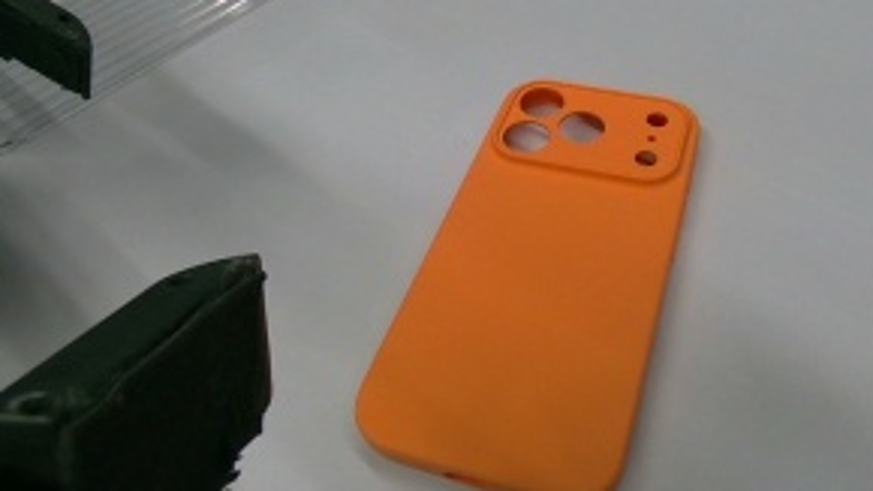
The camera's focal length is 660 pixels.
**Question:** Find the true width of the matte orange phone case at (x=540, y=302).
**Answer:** 2.9in.

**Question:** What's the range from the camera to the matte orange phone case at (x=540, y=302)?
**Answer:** 7.6in.

